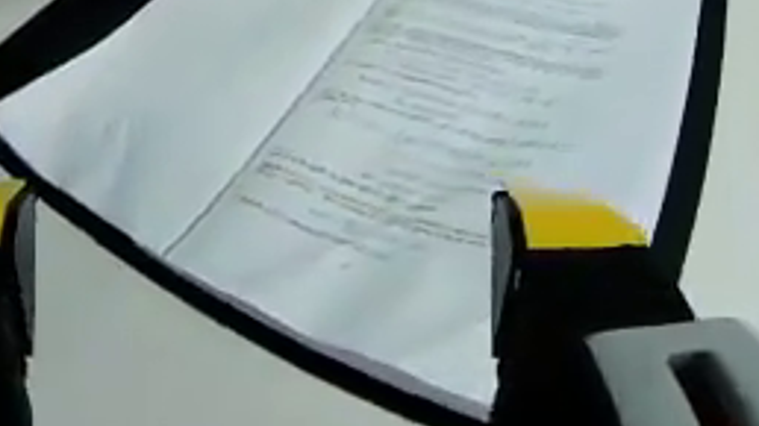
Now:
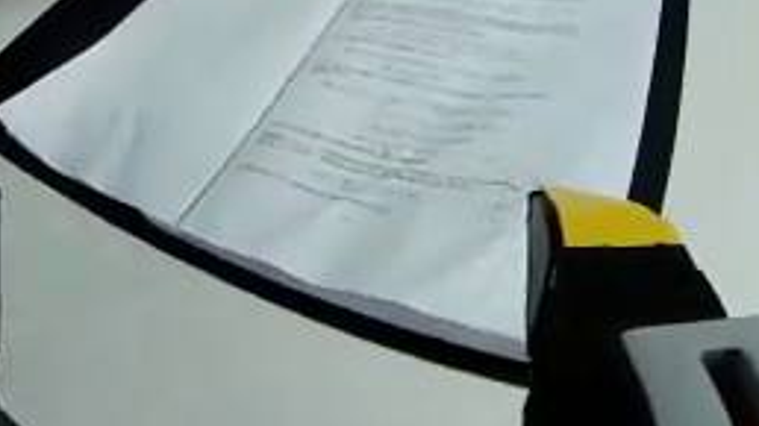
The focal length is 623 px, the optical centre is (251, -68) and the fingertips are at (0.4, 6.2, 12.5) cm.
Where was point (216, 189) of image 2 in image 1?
[209, 220]
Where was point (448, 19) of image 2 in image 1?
[468, 51]
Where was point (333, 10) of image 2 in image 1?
[346, 30]
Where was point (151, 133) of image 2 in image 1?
[147, 149]
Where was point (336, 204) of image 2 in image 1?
[338, 248]
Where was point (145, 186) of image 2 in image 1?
[136, 207]
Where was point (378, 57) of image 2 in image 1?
[391, 88]
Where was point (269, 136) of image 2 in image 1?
[268, 167]
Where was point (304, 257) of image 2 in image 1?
[299, 303]
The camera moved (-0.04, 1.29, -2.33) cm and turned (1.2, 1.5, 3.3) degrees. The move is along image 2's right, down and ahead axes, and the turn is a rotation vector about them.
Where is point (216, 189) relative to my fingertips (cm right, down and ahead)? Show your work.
In image 1: (209, 220)
Lens distortion: too large to triangulate
Depth: about 28.2 cm
Right of the camera: about -1.7 cm
Down from the camera: about 12.4 cm
From the fingertips = (right, down, depth) - fingertips = (-1.7, 12.4, 28.2) - (0.4, 6.2, 12.5) = (-2.1, 6.2, 15.7) cm
Would the fingertips close on that exact spot? no
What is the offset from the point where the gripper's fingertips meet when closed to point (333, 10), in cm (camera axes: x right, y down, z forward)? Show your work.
In image 1: (346, 30)
Lens distortion: small
Corrected for the turn = (346, 30) rotated by (-1.2, -1.5, -3.3) degrees = (336, 38)
Shift in y = 38 - 10 = 28 px
Pixels from centre = 38 - (-68) = 106 px
Depth = (focal length * move down - pixels from centre * move ahead) / shift = (623 * 1.29 - 106 * (-2.33)) / 28 = (803.67 - (-246.98)) / 28 = 1050.65 / 28 = 37.5 cm
Right of the camera = (x - centre x) * depth / focal length = (333 - 251) * 37.5 / 623 = 4.9 cm
Down from the camera = (y - centre y) * depth / focal length = (10 - (-68)) * 37.5 / 623 = 4.7 cm
From the fingertips = (right, down, depth) - fingertips = (4.9, 4.7, 37.5) - (0.4, 6.2, 12.5) = (4.5, -1.5, 25.0) cm
Would the fingertips close on that exact spot? no
